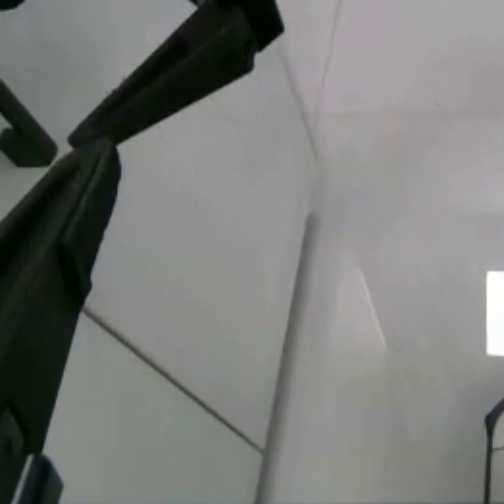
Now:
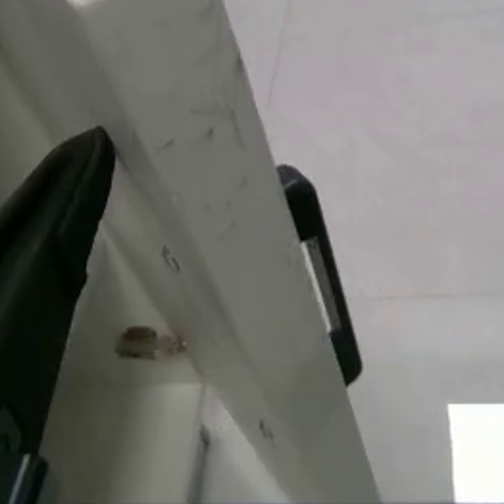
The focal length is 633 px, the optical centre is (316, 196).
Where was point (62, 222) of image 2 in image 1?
on the gripper
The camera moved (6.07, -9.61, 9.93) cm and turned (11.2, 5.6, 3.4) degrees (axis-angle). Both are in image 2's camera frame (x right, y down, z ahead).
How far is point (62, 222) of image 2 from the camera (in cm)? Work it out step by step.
Match in image 1: it moves with the camera, so can't triangulate
Depth ≈ 9.4 cm
